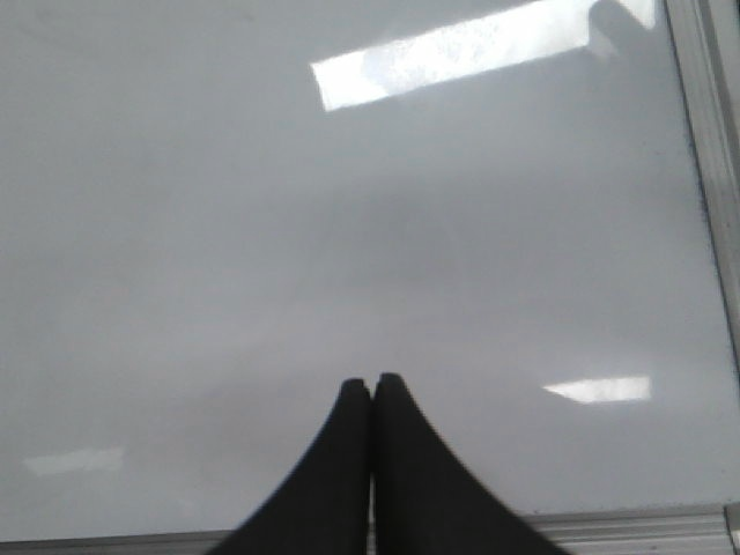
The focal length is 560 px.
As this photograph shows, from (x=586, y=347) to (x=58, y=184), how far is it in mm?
208

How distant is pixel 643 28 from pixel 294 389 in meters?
0.172

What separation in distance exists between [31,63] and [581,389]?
0.245 meters

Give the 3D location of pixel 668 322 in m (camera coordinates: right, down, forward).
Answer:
(0.093, 0.018, 0.180)

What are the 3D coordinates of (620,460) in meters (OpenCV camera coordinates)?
(0.076, 0.061, 0.177)

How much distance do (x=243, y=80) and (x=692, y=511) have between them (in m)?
0.208

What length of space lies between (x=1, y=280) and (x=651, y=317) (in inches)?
9.51

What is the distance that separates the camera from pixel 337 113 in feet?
0.686

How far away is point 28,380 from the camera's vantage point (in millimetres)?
222

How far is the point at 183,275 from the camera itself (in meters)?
0.216

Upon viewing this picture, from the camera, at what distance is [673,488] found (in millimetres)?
172

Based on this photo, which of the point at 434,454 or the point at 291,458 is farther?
the point at 291,458

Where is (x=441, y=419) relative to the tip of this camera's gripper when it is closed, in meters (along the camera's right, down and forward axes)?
(0.022, 0.020, 0.074)

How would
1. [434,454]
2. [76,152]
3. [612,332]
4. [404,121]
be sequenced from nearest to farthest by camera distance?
[434,454]
[612,332]
[404,121]
[76,152]

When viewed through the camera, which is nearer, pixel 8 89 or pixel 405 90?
pixel 405 90

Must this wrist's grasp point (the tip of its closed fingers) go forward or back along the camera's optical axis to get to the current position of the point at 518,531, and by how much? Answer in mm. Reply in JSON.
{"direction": "back", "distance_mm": 53}

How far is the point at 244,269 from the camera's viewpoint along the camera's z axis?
0.212m

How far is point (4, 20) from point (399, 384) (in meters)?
0.239

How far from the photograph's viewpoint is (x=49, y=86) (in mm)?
230

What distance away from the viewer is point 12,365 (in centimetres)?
22.4

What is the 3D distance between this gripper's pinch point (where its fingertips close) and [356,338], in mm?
84

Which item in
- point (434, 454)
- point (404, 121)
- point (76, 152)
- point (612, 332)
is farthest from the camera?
point (76, 152)

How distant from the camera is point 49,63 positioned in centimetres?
23.1

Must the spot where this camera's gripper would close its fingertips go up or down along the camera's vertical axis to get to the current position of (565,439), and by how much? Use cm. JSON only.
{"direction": "down", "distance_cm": 2.4}

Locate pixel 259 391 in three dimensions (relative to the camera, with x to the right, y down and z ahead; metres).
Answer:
(-0.042, 0.046, 0.205)

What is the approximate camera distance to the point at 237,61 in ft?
0.710

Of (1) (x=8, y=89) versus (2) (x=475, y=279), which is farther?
(1) (x=8, y=89)
